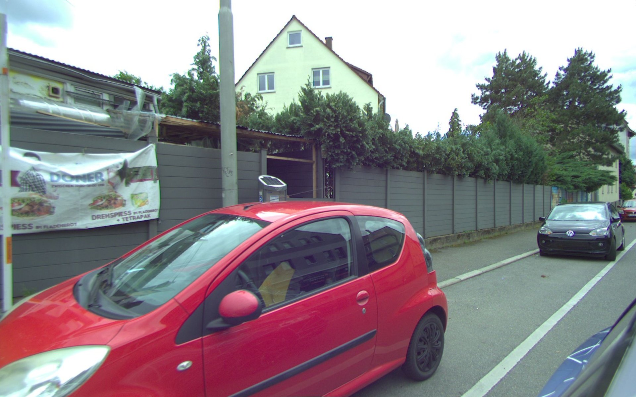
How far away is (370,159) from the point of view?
24.6ft

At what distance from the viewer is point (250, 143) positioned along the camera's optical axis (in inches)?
326

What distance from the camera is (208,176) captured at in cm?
507

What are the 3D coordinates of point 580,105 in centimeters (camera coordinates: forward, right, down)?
(2540, 2057, -666)

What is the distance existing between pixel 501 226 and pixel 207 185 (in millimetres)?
12027

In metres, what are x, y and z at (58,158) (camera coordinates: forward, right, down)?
(3.86, -3.00, -0.41)

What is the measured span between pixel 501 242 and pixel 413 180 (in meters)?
4.43

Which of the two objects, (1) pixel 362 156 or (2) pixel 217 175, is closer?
(2) pixel 217 175

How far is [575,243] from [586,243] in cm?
21

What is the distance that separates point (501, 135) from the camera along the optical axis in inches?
580

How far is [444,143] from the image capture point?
10342 mm

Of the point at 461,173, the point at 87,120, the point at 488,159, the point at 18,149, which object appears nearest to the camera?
the point at 18,149

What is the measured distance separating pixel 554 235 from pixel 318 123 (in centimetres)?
723

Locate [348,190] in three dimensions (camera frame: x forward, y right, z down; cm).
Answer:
(709, 75, -9)

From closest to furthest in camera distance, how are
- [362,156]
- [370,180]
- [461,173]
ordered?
1. [362,156]
2. [370,180]
3. [461,173]

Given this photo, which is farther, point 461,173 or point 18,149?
point 461,173

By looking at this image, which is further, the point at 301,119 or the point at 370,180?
the point at 370,180

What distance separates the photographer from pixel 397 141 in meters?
7.80

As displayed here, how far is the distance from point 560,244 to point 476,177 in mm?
3465

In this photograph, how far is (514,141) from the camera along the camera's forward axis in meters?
13.5

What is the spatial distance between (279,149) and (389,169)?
2.69m

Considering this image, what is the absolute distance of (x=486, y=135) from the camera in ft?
47.5

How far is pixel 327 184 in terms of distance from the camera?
6.95 metres
